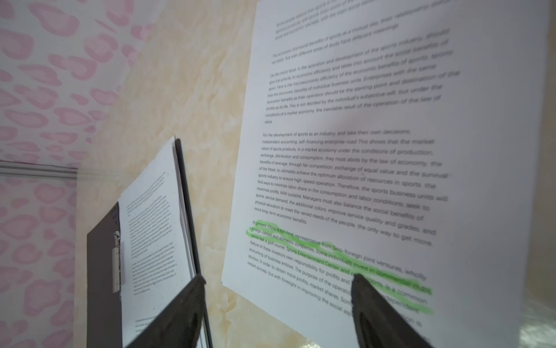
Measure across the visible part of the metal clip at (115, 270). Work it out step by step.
True span ≈ 10.5 cm
Edge pixels: (115, 231), (116, 292)
Span in pixels = √((116 - 115)² + (292 - 231)²) = 61 px
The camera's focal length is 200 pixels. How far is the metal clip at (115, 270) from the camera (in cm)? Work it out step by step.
Depth = focal length × true span / span in pixels = 200 × 10.5 / 61 = 34.4 cm
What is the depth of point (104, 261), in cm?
43.7
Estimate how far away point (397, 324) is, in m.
0.06
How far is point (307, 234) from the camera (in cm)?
16.0
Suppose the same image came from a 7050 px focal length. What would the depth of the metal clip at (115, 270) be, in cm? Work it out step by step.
Depth = focal length × true span / span in pixels = 7050 × 10.5 / 61 = 1213.5 cm
